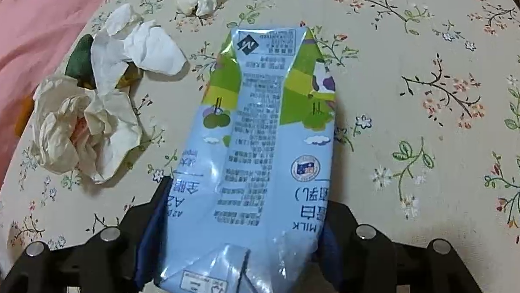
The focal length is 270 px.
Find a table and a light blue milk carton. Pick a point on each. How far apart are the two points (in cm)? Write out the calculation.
Table: at (433, 32), depth ≈ 14.1 cm
Light blue milk carton: at (263, 137), depth ≈ 10.3 cm
Offset across the image ≈ 14.1 cm
Depth offset = 14.1 − 10.3 = 3.8 cm
Straight-line distance = √(offset across the image² + depth offset²) = √(14.1² + 3.8²) = 14.6 cm
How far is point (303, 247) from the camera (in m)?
0.076
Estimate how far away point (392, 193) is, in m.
0.105
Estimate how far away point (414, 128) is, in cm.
11.7
